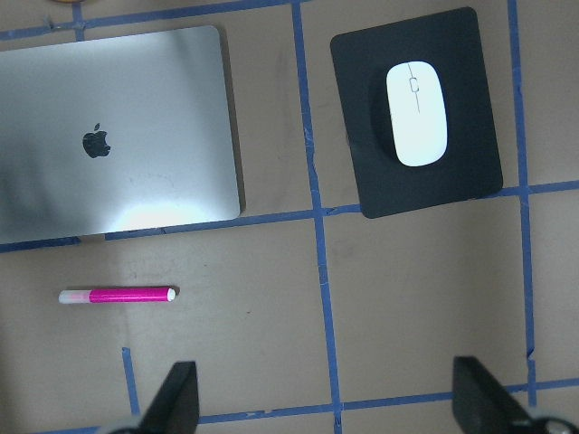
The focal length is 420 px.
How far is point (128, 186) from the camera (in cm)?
48.5
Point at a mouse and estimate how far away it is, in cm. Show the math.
Pixel: (415, 113)
Edges: (410, 61), (425, 164)
Apparent span = √((425 - 410)² + (164 - 61)²) = 104 px
Actual span ≈ 11.3 cm
Distance = focal length · actual span / apparent span = 420 · 11.3 / 104 = 45.6 cm
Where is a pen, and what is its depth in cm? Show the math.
Pixel: (116, 294)
Edges: (59, 296), (175, 294)
Apparent span = √((175 - 59)² + (296 - 294)²) = 116 px
Actual span ≈ 14.1 cm
Distance = focal length · actual span / apparent span = 420 · 14.1 / 116 = 51.1 cm
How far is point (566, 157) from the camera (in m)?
0.48
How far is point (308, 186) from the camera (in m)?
0.49
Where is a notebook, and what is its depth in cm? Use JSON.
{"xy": [118, 145], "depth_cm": 48.0}
